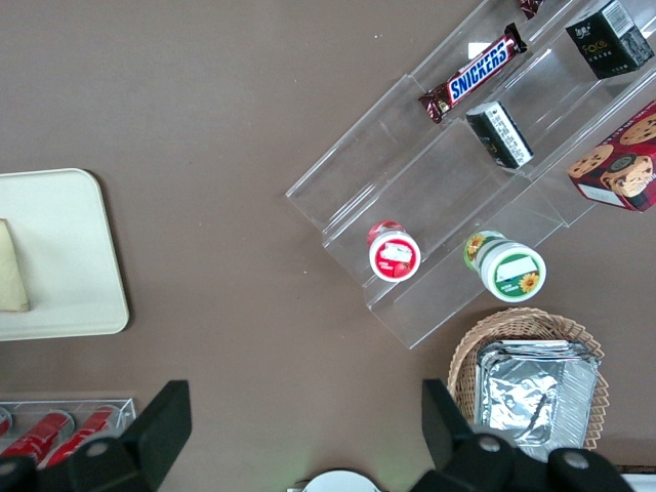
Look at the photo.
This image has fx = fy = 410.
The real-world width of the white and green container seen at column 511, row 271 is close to 49 millimetres.
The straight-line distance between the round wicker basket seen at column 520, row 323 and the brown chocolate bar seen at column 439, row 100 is 355 millimetres.
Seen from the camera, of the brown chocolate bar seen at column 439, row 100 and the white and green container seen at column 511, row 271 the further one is the brown chocolate bar.
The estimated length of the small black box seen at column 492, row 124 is 80 millimetres.
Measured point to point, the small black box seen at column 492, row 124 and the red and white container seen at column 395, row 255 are 172 millimetres apart.
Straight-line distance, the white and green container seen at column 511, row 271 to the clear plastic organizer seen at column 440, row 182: 248 millimetres.
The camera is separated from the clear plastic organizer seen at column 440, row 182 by 582 millimetres.
